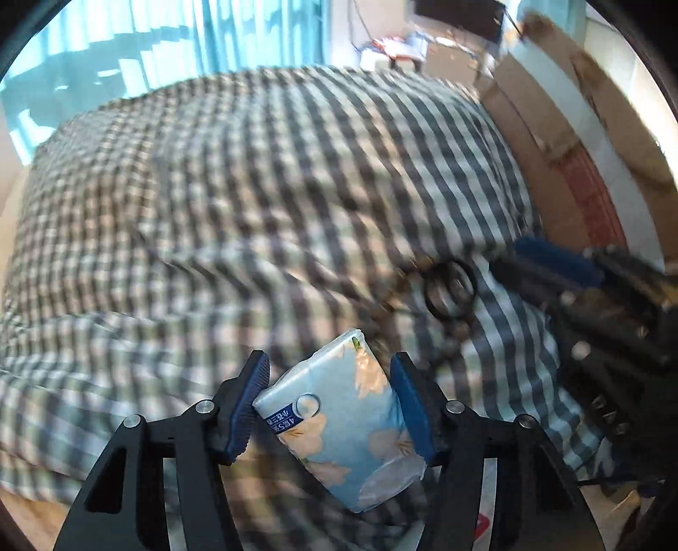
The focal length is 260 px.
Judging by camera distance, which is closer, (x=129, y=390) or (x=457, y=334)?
(x=129, y=390)

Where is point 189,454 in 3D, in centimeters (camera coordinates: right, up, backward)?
(-3.8, -4.5, -5.5)

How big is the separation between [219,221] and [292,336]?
10.7 cm

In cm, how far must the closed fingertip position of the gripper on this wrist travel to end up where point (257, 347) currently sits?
3.8

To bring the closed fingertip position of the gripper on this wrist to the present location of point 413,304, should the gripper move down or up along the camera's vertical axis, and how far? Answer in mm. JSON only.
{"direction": "up", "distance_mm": 27}

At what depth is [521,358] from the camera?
0.134 meters

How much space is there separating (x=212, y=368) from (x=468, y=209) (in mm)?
198

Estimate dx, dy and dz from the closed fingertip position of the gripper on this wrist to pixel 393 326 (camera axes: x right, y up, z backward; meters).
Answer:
(0.039, 0.014, -0.021)

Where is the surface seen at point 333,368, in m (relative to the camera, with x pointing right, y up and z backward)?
(0.002, -0.028, -0.093)

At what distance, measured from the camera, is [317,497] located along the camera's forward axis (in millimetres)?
103

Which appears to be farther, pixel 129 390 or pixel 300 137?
pixel 300 137

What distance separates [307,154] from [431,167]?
95 mm

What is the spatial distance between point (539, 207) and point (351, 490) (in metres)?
0.251

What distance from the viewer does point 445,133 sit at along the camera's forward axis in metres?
0.178

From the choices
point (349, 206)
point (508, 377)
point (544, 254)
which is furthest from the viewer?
point (349, 206)

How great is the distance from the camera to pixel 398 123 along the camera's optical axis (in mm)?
181

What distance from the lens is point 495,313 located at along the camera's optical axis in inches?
5.70

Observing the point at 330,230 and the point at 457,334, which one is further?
the point at 330,230

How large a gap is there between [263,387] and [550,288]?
5.05 inches

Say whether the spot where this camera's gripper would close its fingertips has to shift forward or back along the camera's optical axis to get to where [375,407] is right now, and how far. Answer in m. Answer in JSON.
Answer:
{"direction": "back", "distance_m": 0.039}

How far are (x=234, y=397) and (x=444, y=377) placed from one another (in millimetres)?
114

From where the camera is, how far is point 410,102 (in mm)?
184

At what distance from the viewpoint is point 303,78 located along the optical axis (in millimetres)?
235

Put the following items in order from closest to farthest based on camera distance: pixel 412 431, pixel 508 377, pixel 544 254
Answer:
pixel 412 431 < pixel 544 254 < pixel 508 377

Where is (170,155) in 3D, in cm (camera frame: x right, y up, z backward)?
(-14.8, 12.7, -18.9)

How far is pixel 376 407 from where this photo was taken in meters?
0.092

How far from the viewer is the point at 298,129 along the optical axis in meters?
0.181
